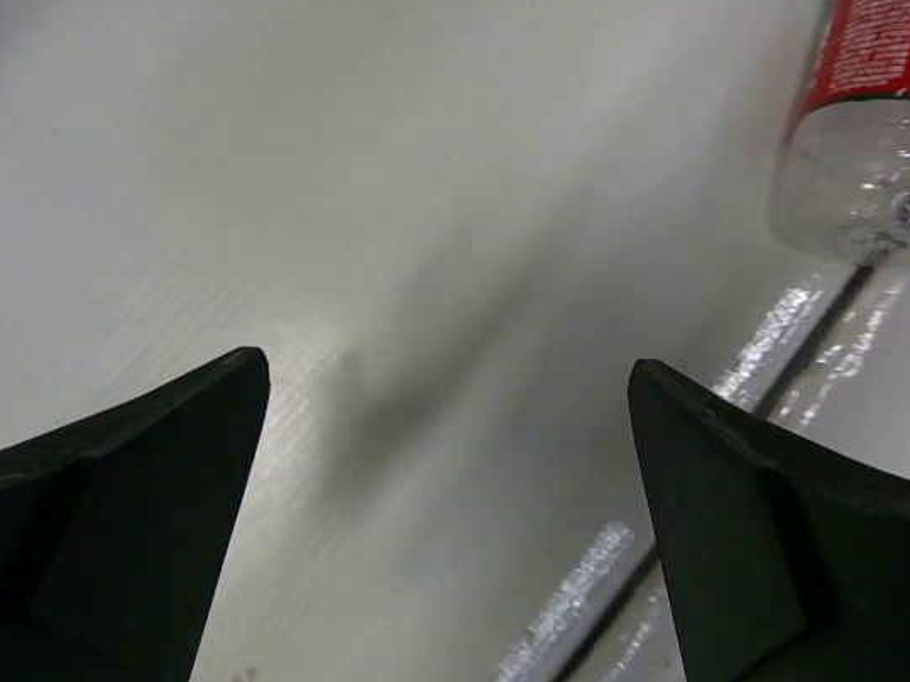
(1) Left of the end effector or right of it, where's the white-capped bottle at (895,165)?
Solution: Easy: right.
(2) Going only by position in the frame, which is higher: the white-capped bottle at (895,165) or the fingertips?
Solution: In the frame, the white-capped bottle at (895,165) appears higher than the fingertips.
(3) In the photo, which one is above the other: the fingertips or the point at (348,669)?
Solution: In the photo, the fingertips are above the point at (348,669).
